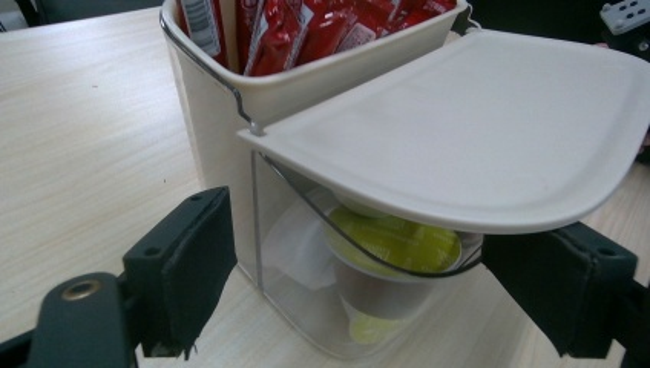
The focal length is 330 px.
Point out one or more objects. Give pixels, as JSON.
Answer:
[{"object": "clear wall", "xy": [307, 292]}, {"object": "cream lid", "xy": [491, 131]}]

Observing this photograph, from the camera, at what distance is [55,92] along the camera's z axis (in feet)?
0.936

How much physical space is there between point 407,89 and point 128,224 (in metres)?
0.192

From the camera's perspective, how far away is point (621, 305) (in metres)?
0.062

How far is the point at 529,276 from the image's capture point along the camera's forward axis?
3.09 inches

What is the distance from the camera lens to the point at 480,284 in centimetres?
22.5

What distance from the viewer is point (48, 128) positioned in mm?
257

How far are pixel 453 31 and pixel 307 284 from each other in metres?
0.154

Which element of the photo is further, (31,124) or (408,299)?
(31,124)

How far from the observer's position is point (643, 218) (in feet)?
0.968

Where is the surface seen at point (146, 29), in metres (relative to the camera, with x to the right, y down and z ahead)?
(-0.205, -0.177, 0.378)

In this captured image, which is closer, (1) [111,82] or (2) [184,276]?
(2) [184,276]

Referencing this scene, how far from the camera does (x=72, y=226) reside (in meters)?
0.207

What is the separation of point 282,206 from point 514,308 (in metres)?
0.175

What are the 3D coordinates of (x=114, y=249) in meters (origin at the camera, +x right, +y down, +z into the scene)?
(-0.129, 0.040, 0.202)

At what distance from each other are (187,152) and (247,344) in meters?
0.155

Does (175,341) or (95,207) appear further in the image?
(95,207)

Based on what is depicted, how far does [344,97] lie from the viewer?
117 millimetres
